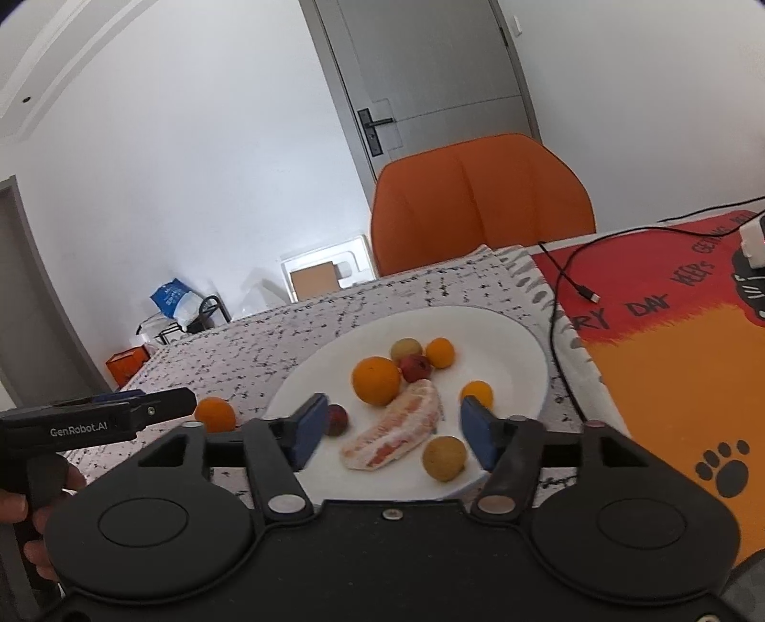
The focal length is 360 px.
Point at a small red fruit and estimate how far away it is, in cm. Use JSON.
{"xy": [415, 366], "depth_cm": 27.9}
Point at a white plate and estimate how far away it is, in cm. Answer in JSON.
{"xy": [497, 350], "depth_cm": 26.6}
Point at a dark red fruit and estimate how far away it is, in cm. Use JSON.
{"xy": [338, 417], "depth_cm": 25.9}
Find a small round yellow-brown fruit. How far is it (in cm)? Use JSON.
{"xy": [444, 456], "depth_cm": 19.3}
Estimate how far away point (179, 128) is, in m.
1.492
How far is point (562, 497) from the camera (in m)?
0.054
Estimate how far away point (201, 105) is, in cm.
144.0
